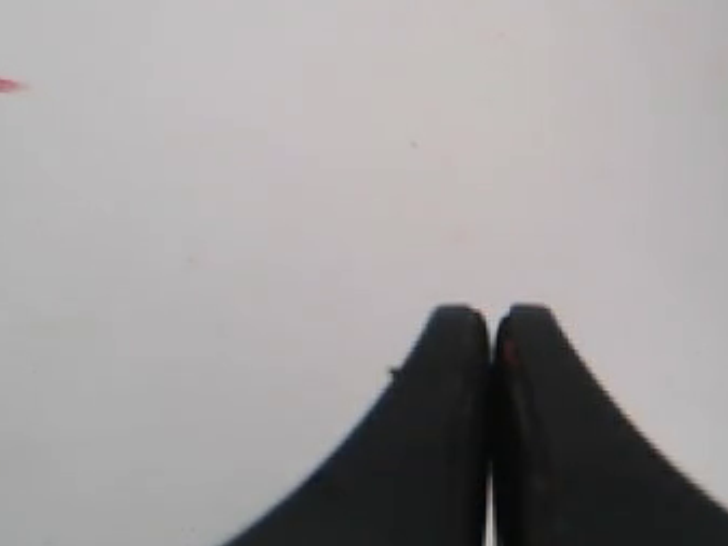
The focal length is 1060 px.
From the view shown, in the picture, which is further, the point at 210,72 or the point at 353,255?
the point at 210,72

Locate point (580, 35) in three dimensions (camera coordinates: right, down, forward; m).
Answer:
(0.110, -0.121, 0.530)

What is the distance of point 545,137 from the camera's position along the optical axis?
0.461m

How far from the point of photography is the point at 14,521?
0.312 meters

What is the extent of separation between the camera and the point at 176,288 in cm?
38.0

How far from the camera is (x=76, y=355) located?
1.166 feet

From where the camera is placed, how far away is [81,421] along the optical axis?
0.337m

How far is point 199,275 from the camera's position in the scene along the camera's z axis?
0.385m

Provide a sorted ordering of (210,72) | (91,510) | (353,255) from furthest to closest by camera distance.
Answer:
(210,72), (353,255), (91,510)

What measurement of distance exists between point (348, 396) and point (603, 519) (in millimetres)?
277

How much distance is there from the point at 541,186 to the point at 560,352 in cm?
33.7

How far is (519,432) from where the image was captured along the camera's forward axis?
9.1cm

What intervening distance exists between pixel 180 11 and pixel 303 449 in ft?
0.867

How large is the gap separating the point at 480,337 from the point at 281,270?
0.929 ft

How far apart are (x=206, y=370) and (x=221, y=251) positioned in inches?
2.22

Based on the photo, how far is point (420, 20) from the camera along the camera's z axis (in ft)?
1.735

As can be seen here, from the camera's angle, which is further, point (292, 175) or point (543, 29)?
point (543, 29)

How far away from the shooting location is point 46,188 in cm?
41.2

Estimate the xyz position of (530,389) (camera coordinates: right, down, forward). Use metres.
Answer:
(0.015, 0.010, 0.096)

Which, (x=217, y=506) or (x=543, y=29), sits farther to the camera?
(x=543, y=29)

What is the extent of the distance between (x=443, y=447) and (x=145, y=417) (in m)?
0.263

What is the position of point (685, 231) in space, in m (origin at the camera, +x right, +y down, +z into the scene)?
(0.129, -0.016, 0.420)

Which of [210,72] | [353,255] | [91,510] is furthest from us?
[210,72]
